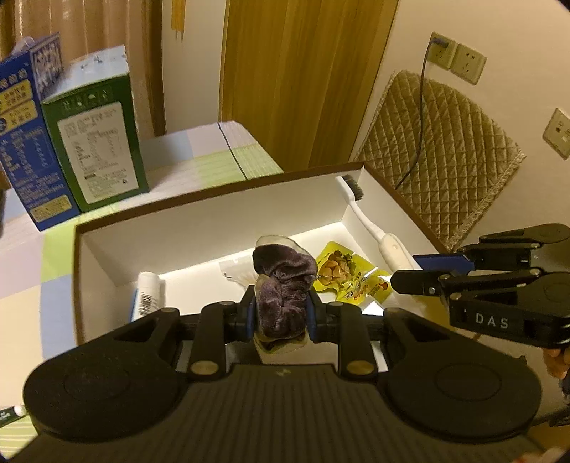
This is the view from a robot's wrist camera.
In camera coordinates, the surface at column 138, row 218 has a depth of 8.8 inches.
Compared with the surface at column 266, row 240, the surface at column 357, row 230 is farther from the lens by 8.5 inches.
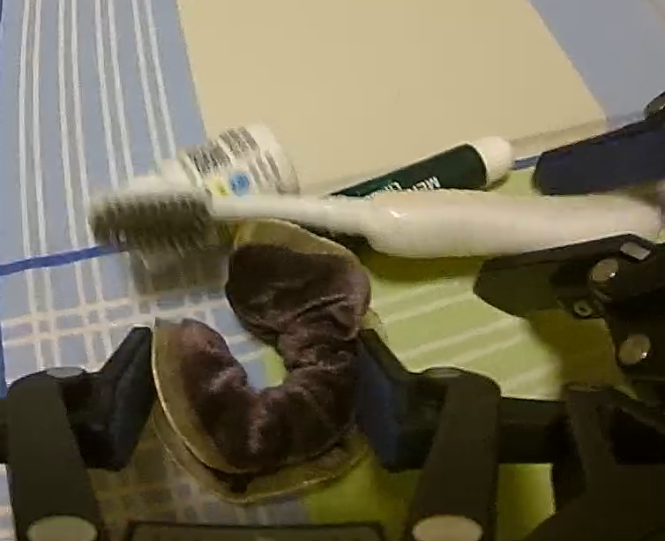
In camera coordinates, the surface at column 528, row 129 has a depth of 8.7 inches.
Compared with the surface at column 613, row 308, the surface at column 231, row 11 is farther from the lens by 3.3 inches.
